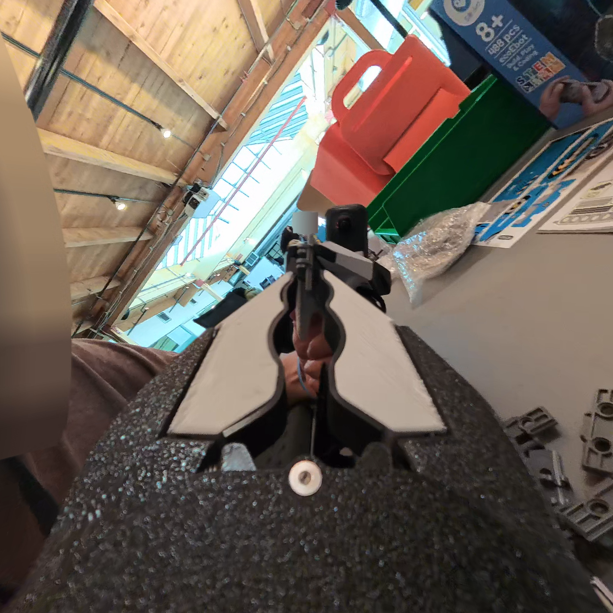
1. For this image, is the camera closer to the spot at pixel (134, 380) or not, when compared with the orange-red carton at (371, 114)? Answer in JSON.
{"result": true}
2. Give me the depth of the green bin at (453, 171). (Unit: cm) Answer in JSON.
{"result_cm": 39.1}
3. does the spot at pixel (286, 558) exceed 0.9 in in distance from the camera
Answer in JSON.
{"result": true}
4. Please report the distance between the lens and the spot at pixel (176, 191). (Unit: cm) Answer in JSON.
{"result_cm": 485.3}
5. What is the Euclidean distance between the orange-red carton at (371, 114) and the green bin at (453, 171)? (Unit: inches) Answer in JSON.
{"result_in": 10.7}
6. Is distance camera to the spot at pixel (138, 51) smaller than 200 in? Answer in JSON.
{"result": true}
